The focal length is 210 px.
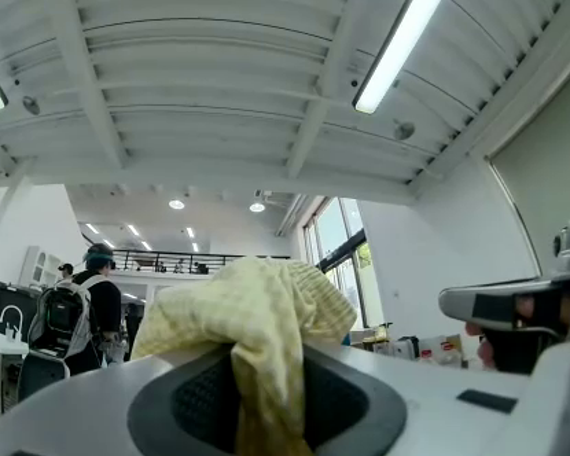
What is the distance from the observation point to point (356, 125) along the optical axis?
2010 mm

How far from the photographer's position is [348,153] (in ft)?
7.759

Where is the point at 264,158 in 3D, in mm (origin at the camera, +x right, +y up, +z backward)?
(-231, 809, -2335)

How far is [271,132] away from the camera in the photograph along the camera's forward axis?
2.001m

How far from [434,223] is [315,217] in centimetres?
480.0

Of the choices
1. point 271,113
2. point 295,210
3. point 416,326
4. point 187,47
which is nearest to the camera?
point 187,47

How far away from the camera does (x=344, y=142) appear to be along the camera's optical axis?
7.224ft

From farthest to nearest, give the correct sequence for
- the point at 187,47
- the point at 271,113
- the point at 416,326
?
the point at 416,326
the point at 271,113
the point at 187,47

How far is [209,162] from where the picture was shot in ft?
7.178

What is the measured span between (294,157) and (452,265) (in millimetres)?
2453

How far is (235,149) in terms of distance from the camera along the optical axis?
2144 millimetres

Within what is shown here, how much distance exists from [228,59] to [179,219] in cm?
646.3

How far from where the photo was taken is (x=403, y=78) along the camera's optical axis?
5.047 feet

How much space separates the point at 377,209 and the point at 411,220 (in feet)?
2.790

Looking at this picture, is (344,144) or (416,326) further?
(416,326)

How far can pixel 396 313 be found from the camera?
320.0 cm

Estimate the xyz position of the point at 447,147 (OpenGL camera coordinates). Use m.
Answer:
(2.188, 1.073, -2.357)

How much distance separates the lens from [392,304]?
3.315 meters

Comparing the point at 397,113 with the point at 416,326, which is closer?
the point at 397,113

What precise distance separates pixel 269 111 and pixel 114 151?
1.615 m

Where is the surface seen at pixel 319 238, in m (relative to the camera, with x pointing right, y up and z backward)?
(1.164, -0.347, -6.997)

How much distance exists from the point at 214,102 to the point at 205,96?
3.88 inches

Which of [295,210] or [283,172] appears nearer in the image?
[283,172]
